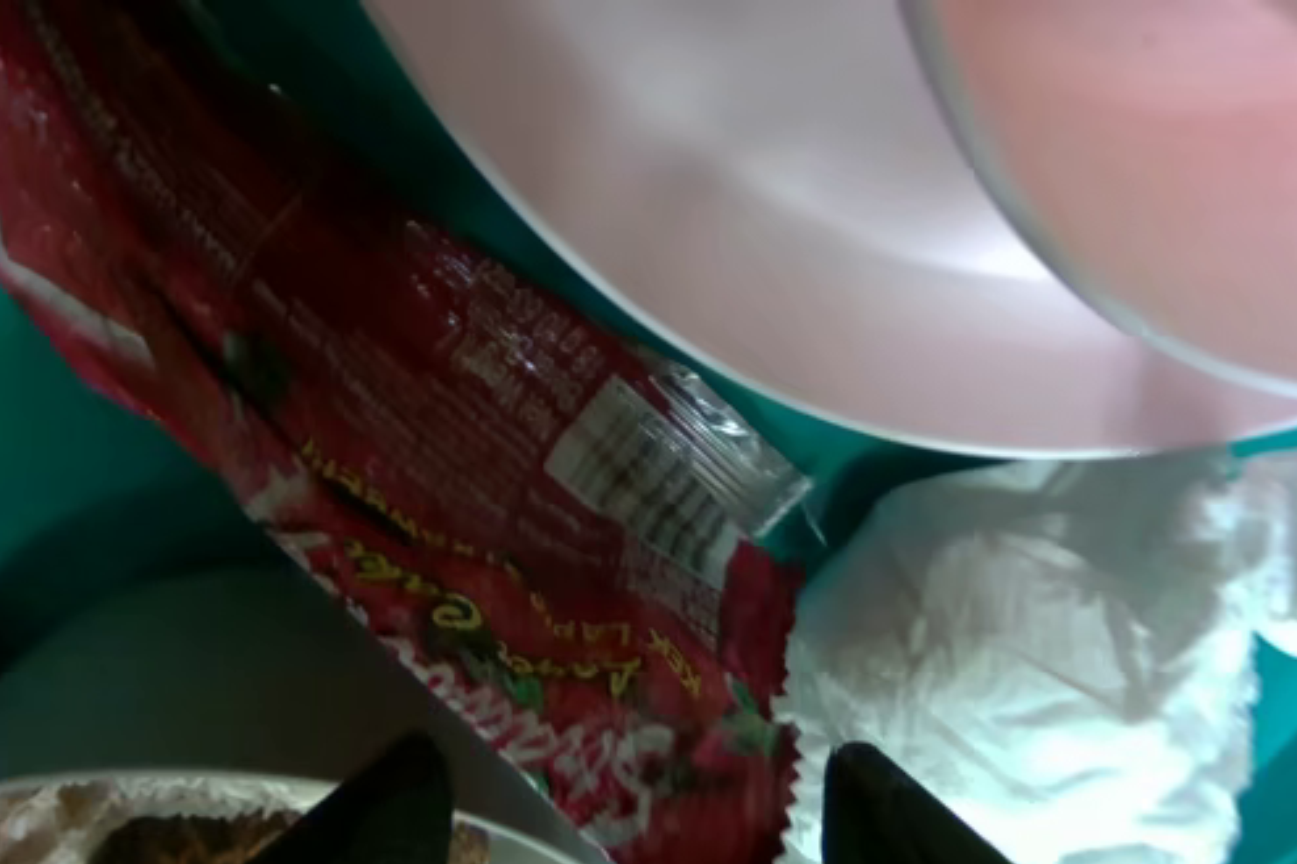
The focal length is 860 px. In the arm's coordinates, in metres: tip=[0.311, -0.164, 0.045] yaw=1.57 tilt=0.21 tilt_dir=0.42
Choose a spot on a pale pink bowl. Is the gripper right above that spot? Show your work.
Pale pink bowl: at (1235, 185)
Where the gripper would land: (631, 776)
Error right in the image ≈ 0.062 m
Error up in the image ≈ 0.058 m
Image right, in the arm's axes = (cos(yaw), sin(yaw)) = (cos(1.57), sin(1.57)) = (0.001, 1.000)
Image up, in the arm's axes = (-sin(yaw), cos(yaw)) = (-1.000, 0.001)
Move = error right × image right + error up × image up = 0.062 × (0.001, 1.000) + 0.058 × (-1.000, 0.001) = (-0.058, 0.062) m
Target = tip + move = (0.311, -0.164) + (-0.058, 0.062) = (0.253, -0.102) m
Distance to move = √((-0.058)² + 0.062²) = 0.085 m
Lined up (within 0.02 m)? 0.085 ≥ 0.02, so no
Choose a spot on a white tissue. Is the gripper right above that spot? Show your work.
White tissue: at (1038, 613)
Where the gripper would land: (631, 776)
Error right in the image ≈ 0.052 m
Error up in the image ≈ 0.008 m
Image right, in the arm's axes = (cos(yaw), sin(yaw)) = (cos(1.57), sin(1.57)) = (0.001, 1.000)
Image up, in the arm's axes = (-sin(yaw), cos(yaw)) = (-1.000, 0.001)
Move = error right × image right + error up × image up = 0.052 × (0.001, 1.000) + 0.008 × (-1.000, 0.001) = (-0.008, 0.052) m
Target = tip + move = (0.311, -0.164) + (-0.008, 0.052) = (0.303, -0.112) m
Distance to move = √((-0.008)² + 0.052²) = 0.053 m
Lined up (within 0.02 m)? 0.053 ≥ 0.02, so no
